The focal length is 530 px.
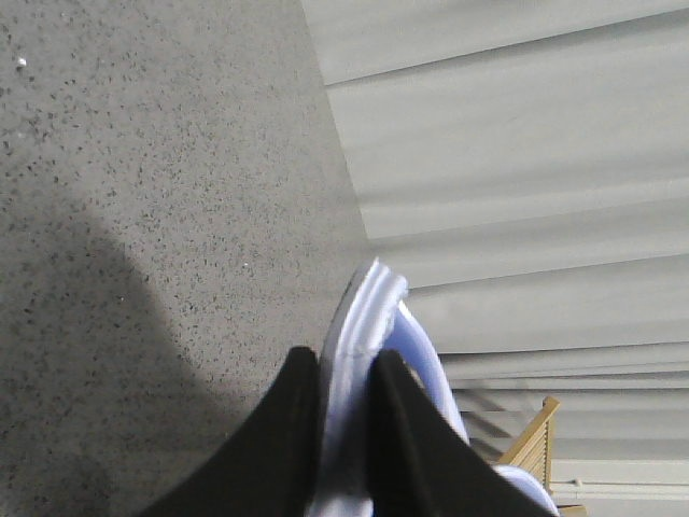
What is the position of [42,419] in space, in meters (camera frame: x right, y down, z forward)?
(-0.107, 0.064, 0.189)

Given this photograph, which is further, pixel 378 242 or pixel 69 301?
pixel 378 242

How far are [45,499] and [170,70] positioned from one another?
208 mm

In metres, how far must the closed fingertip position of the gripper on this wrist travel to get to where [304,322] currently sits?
0.35

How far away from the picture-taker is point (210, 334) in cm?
30.6

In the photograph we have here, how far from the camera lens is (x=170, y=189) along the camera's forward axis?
27.9cm

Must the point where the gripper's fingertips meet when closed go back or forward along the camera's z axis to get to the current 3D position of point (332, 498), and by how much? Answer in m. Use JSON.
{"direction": "back", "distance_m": 0.020}

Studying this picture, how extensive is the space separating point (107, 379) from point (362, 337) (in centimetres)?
15.9

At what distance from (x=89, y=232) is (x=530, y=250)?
2.188ft

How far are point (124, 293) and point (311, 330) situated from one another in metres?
0.26

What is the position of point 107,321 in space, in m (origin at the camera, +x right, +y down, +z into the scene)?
(-0.100, 0.036, 0.225)

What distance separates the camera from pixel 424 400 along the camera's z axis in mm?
91

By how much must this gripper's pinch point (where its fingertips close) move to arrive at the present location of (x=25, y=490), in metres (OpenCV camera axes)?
(-0.107, 0.052, 0.063)

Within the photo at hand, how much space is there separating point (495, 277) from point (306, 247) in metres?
0.48

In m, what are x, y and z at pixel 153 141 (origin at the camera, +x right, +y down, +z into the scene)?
(-0.096, -0.048, 0.268)

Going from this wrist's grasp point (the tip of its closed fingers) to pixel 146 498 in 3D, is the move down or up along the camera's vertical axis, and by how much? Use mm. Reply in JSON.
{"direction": "down", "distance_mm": 84}

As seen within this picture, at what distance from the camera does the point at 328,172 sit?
58.2 centimetres

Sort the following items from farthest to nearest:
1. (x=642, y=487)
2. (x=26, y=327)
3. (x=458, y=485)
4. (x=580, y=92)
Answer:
(x=642, y=487) → (x=580, y=92) → (x=26, y=327) → (x=458, y=485)

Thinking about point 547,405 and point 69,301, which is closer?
point 69,301

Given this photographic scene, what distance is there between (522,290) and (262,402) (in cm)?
82.9

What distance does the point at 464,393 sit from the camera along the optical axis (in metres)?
1.10

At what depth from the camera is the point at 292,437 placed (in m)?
0.08

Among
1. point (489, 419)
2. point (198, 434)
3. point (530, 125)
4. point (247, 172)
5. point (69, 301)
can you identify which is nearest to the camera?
point (69, 301)

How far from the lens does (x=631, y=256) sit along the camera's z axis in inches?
29.73

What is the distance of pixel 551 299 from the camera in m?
0.85

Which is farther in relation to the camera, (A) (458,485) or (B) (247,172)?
(B) (247,172)

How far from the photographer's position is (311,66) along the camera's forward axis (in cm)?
54.9
